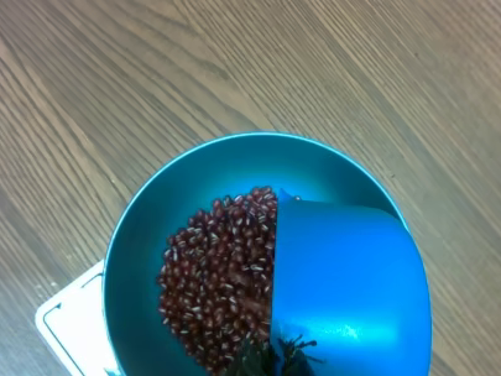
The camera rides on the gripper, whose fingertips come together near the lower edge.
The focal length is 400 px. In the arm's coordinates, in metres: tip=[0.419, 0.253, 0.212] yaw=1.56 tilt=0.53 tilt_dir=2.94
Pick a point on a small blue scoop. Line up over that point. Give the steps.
Small blue scoop: pixel (351, 301)
Going straight down, the gripper lands at: (254, 298)
Error right in the image: about 0.021 m
Error up in the image: about 0.015 m
Image right, in the arm's axes = (cos(yaw), sin(yaw)) = (cos(1.56), sin(1.56)) = (0.011, 1.000)
Image up, in the arm's axes = (-sin(yaw), cos(yaw)) = (-1.000, 0.011)
Move = error right * image right + error up * image up = 0.021 * (0.011, 1.000) + 0.015 * (-1.000, 0.011) = (-0.015, 0.021) m
Goal = tip + move = (0.419, 0.253) + (-0.015, 0.021) = (0.404, 0.274) m
Length of the move = sqrt((-0.015)^2 + 0.021^2) = 0.026 m
Lined up already (within 0.02 m)? 0.026 >= 0.02, so no
